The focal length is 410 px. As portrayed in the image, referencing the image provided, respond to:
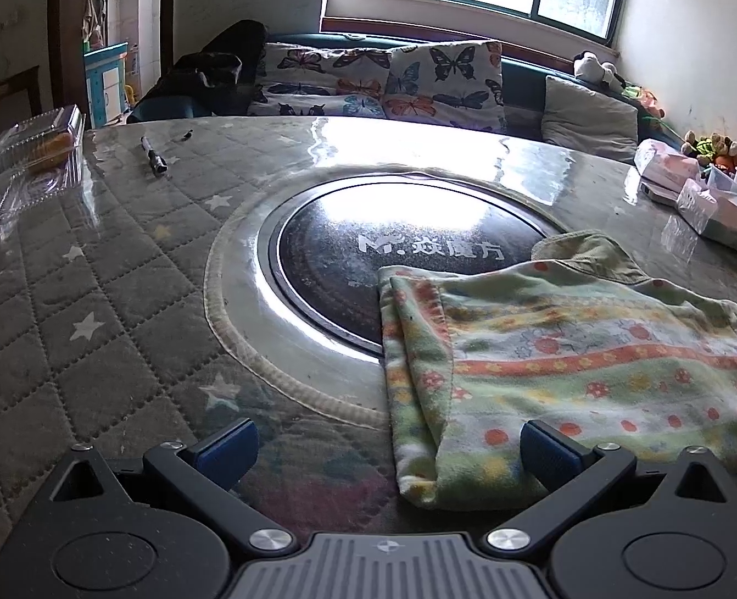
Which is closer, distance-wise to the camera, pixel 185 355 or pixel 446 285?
pixel 185 355

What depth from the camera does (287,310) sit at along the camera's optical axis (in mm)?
237

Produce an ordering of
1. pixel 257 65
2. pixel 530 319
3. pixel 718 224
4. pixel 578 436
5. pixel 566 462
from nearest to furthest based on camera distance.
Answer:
pixel 566 462, pixel 578 436, pixel 530 319, pixel 718 224, pixel 257 65

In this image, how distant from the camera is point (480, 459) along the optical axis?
0.459 ft

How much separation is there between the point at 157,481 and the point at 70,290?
22.2 cm

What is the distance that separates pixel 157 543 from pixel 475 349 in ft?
0.578

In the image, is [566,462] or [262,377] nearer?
[566,462]

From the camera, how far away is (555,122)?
178.1cm

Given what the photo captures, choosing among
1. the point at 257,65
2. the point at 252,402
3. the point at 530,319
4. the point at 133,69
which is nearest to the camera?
the point at 252,402

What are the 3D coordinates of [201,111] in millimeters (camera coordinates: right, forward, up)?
(-589, 1245, 664)

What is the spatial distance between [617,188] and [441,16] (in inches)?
91.85

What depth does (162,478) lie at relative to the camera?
0.256ft

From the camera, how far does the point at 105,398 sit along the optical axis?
6.71 inches

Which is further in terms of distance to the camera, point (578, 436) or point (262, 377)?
point (262, 377)

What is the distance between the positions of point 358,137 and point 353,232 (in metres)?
0.232

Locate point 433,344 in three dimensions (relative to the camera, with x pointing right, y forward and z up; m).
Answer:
(0.032, 0.200, -0.022)

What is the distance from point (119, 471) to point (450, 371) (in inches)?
5.81

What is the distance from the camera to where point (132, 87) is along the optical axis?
3.028 meters

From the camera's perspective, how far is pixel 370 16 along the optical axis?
6.931ft

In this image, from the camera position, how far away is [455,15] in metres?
2.116

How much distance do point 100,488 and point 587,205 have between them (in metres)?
0.476

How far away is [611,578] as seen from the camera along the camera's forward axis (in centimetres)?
4.3

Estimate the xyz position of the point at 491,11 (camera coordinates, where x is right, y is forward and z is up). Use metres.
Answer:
(0.765, 2.088, 1.898)
